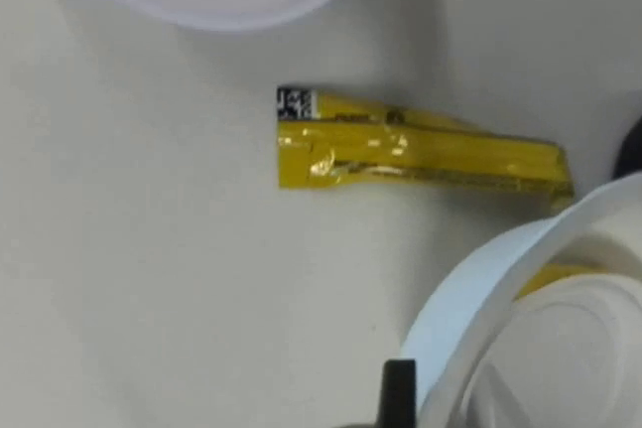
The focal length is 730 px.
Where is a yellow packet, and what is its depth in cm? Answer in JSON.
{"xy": [351, 140], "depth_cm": 22.7}
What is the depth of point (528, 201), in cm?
26.2
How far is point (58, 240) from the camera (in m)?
0.213
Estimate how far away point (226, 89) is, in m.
0.217
